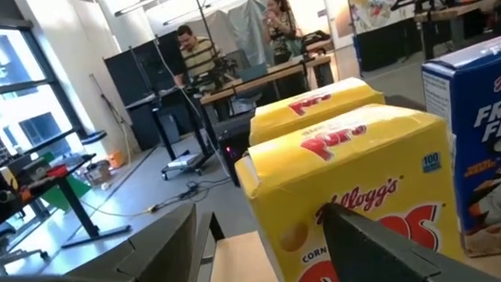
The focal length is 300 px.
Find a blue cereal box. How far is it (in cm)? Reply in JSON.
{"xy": [470, 78], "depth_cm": 14.8}
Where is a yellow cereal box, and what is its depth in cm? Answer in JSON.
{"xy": [365, 162], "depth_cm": 10.4}
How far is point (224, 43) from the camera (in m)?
3.695
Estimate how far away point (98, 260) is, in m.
0.065
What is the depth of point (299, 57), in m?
2.591
